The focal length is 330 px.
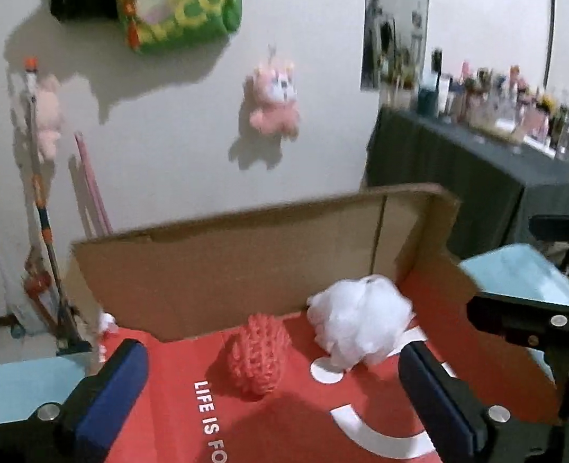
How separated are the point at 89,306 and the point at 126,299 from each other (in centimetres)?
3.8

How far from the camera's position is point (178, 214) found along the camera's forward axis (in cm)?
113.2

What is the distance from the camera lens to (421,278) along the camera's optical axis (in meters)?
0.364

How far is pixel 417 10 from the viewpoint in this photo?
96.4 cm

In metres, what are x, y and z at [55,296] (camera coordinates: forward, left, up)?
(1.006, 0.870, -0.234)

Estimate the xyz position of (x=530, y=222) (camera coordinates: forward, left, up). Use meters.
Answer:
(0.175, -0.166, 0.009)

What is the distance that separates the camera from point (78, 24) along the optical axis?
66.8 centimetres

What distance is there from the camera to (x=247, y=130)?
3.459 ft

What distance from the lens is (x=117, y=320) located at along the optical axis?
27.2 centimetres

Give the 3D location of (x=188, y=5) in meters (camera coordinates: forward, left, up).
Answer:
(0.648, 0.229, 0.570)

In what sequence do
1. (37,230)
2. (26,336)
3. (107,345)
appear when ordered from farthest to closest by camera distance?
(26,336) → (37,230) → (107,345)

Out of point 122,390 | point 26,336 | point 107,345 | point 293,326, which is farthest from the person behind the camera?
point 26,336

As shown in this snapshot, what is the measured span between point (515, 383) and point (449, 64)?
1.332 m

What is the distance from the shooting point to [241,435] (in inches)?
9.15

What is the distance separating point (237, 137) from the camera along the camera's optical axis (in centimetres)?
105.8

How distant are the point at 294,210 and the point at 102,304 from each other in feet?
0.623

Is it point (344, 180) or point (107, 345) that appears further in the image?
point (344, 180)

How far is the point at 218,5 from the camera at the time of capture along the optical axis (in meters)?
0.681

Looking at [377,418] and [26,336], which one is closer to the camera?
[377,418]

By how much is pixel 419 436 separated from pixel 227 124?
3.278 ft

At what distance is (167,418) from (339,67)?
111.3 centimetres

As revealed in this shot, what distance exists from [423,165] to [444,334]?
80.1cm

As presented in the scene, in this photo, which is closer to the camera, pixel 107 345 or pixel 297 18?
pixel 107 345
